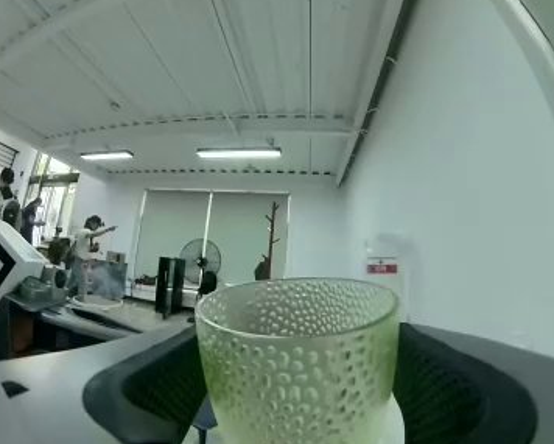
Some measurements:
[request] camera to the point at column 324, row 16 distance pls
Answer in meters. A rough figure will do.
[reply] Looks like 1.4 m.
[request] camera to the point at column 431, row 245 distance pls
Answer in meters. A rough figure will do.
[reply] Looks like 1.1 m.
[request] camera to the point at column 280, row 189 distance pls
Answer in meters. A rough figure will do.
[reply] Looks like 4.7 m.
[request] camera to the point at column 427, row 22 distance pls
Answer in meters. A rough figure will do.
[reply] Looks like 0.9 m.
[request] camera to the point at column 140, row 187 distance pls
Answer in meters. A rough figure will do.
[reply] Looks like 5.1 m.
